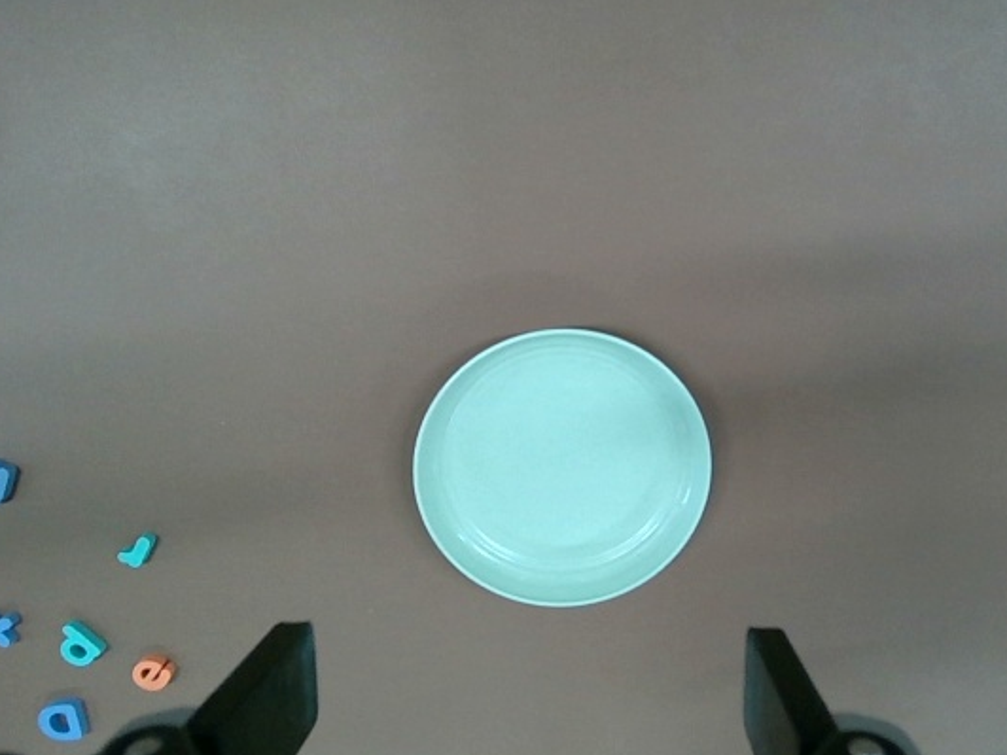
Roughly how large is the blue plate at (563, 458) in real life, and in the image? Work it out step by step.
Physical size: about 19.8 cm
Edge pixels: (413, 468), (710, 468)
Size in pixels = 710 - 413 = 297 px
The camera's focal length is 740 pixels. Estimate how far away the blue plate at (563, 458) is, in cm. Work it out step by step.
Depth = focal length * physical size / size in pixels = 740 * 19.8 / 297 = 49.3 cm
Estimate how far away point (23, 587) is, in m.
0.516
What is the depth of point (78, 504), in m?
0.502
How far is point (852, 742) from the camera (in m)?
0.106
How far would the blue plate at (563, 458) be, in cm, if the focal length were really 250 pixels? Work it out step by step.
Depth = focal length * physical size / size in pixels = 250 * 19.8 / 297 = 16.7 cm
